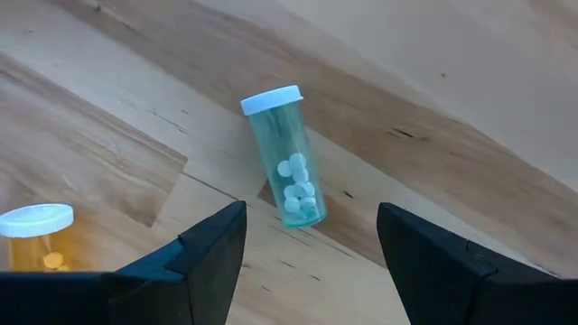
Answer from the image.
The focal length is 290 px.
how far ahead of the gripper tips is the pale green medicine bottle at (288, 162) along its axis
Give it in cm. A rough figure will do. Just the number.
4

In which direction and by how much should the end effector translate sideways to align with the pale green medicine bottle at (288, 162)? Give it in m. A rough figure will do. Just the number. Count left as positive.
0.01

